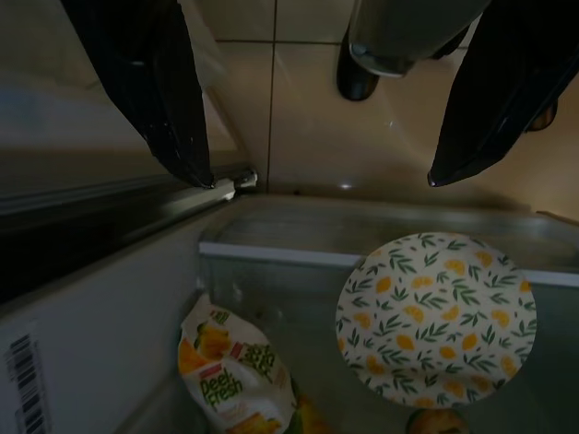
### Which one's nearer, the point at (135, 113) or the snack bag located at (230, 374)?
The point at (135, 113)

### Give me the range from the camera to the point at (346, 322). (in centimeters)
25.4 centimeters

### For the point at (451, 178) and the point at (268, 334), whose distance to the camera is larger?
The point at (268, 334)

### Which of the point at (386, 264) and the point at (42, 416) is at the greater distance from the camera?
The point at (386, 264)

### Please tell me the depth of the point at (477, 141) as seen from the camera. (in centimeters)
8.3 centimeters

